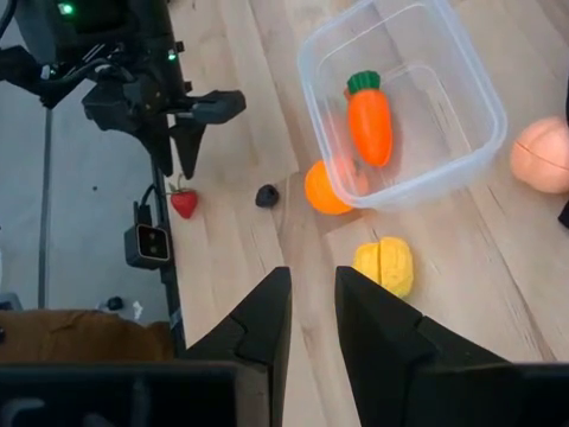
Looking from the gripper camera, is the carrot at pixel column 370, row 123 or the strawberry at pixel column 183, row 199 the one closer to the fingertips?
The carrot.
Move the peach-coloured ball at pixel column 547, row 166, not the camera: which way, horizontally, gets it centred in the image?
Left.
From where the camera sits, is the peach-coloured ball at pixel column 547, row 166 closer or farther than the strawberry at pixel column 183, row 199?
Closer.
